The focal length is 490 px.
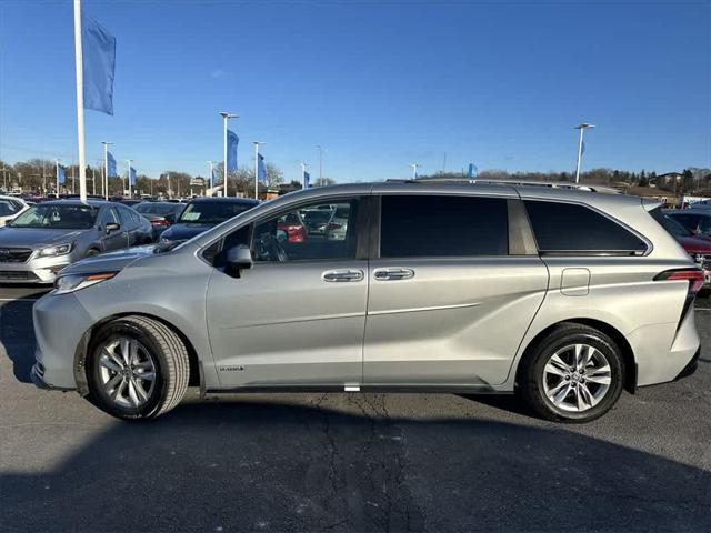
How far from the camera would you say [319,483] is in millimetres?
2975

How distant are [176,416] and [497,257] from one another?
2791mm

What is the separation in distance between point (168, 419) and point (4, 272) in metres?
6.06

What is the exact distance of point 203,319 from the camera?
3.58m

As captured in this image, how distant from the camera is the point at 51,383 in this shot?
12.2ft

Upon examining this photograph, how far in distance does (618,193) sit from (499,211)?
1155 mm

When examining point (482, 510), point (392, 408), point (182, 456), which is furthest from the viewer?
point (392, 408)

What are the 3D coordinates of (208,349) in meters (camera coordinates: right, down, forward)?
(-1.10, 0.62, 3.63)

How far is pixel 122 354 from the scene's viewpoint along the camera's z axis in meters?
3.72

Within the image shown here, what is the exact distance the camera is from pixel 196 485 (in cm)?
294

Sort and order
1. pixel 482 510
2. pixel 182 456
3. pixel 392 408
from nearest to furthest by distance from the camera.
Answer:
pixel 482 510 → pixel 182 456 → pixel 392 408

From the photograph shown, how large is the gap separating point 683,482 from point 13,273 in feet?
30.0

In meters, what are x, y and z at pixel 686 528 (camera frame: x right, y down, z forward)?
(1.78, 1.41, 2.62)

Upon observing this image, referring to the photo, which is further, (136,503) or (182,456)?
(182,456)

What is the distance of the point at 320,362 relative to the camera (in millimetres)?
3627

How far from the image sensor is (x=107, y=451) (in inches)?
130

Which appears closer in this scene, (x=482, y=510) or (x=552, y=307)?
(x=482, y=510)

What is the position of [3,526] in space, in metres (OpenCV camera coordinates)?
(-1.83, 1.36, 2.53)

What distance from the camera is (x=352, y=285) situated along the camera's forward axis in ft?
11.6

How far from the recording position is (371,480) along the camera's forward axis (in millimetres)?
3021

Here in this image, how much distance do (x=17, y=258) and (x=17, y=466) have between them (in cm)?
610

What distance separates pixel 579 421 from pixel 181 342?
10.3 feet

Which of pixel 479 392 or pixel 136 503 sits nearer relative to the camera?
pixel 136 503
